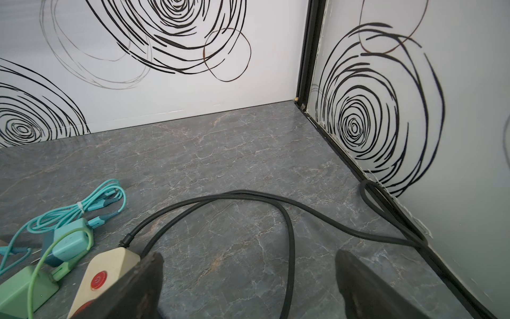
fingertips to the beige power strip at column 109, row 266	8 inches
